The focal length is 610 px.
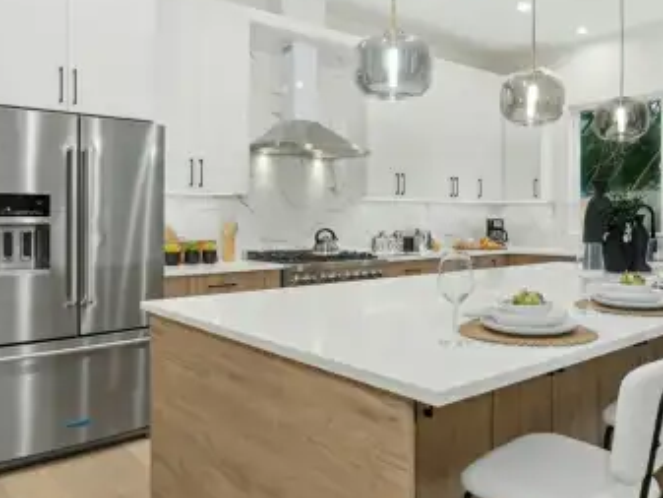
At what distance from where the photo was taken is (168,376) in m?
2.16

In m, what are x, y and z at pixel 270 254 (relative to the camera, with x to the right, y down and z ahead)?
(-0.43, 0.04, 4.48)

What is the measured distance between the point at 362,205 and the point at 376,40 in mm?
3015

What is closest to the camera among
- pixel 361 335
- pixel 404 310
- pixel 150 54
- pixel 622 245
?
pixel 361 335

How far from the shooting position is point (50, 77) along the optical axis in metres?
3.14

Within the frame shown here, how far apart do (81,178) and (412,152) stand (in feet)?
9.72

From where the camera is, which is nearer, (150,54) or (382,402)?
(382,402)

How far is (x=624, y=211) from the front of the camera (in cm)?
289

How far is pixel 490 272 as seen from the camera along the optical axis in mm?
3050

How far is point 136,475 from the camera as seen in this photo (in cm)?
296

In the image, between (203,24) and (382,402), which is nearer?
(382,402)

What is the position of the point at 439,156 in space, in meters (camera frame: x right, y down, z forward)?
(1.01, -0.85, 5.55)

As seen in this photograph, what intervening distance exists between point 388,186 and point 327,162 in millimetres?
561

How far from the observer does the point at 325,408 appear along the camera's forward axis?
1.44 m

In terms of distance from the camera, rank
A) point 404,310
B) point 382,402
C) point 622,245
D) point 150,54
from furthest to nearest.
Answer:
point 150,54
point 622,245
point 404,310
point 382,402

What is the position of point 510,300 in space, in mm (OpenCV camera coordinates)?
(526, 148, 1759)

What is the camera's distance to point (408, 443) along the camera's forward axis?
1.24 metres

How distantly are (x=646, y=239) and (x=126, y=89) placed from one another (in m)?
2.81

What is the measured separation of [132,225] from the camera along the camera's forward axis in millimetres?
3361

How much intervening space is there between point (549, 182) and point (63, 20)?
182 inches

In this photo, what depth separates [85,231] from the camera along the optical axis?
3211 millimetres

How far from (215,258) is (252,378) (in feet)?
8.48

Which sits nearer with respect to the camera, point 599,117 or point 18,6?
point 18,6
